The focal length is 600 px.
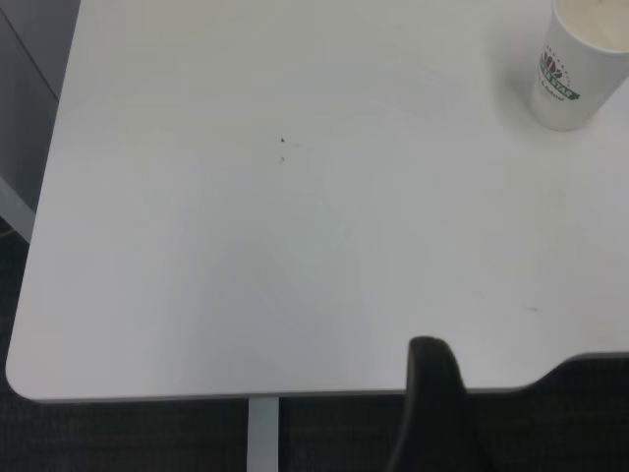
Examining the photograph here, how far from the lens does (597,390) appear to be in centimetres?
125.6

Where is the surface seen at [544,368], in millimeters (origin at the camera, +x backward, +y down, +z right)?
(-477, 99, 176)

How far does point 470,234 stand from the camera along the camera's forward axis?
0.531m

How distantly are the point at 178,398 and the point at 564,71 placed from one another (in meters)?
0.419

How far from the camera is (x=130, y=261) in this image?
1.731 ft

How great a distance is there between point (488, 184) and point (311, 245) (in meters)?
0.173

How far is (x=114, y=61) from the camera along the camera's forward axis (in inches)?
24.72

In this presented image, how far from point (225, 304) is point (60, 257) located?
0.154 meters

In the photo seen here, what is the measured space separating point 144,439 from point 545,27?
1049mm

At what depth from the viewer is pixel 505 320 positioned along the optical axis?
0.496 m

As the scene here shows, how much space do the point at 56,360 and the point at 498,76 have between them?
1.591ft

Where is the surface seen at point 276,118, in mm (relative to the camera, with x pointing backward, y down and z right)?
(-592, -123, -44)

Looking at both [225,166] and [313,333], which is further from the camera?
[225,166]

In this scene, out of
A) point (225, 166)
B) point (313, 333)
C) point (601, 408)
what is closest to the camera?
point (313, 333)

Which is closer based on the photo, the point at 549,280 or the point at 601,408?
the point at 549,280

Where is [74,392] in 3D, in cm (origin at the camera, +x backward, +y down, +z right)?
(-47.5, 11.7, -19.3)

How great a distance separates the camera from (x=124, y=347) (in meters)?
0.492

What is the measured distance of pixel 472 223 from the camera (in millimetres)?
536

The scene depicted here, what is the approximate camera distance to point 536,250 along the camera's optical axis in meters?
0.523

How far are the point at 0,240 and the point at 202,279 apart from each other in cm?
115.7

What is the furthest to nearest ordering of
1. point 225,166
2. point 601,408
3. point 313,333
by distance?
point 601,408
point 225,166
point 313,333

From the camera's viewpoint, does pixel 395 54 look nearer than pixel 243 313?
No

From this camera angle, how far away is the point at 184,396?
1.557ft
